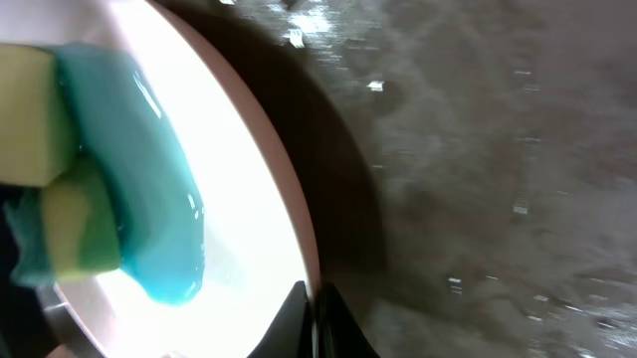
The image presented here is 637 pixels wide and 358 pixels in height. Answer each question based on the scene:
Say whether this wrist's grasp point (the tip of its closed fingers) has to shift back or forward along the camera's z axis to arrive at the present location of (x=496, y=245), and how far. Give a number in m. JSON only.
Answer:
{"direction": "back", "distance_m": 0.020}

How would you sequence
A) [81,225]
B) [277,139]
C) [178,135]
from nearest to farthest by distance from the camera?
1. [277,139]
2. [178,135]
3. [81,225]

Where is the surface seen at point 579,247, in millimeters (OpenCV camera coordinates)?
(55, 14, 67)

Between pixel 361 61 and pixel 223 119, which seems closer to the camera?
pixel 361 61

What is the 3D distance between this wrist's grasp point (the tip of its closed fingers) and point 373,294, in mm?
18

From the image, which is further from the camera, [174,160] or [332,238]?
[174,160]

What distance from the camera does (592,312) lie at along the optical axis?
2.74 inches

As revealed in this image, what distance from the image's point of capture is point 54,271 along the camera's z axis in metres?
0.139

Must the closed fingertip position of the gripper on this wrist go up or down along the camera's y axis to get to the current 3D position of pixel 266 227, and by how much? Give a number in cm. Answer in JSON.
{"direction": "up", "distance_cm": 1.8}

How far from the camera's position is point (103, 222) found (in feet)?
0.472

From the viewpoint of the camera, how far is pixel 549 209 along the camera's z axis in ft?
0.221

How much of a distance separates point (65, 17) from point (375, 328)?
0.523 ft

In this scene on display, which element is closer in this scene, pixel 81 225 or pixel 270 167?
pixel 270 167

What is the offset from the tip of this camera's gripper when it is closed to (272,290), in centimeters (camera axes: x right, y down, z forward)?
(-1.5, 0.6, 2.0)

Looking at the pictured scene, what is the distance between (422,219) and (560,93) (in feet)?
0.128

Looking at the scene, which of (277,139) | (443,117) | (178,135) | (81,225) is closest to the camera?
(443,117)

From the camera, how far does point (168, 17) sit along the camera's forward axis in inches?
3.78

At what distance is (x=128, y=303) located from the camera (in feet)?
0.575

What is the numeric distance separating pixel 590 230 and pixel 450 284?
0.108 feet

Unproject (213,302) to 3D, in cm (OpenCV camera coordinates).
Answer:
(-4.4, 5.4, 13.9)

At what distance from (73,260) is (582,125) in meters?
0.181

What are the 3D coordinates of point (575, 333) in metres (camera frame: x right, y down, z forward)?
(0.059, 0.035, 0.072)

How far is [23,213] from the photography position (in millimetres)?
136

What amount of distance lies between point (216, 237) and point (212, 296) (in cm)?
3.2

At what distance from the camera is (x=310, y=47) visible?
0.269ft

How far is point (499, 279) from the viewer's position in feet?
0.253

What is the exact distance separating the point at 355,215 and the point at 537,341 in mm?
53
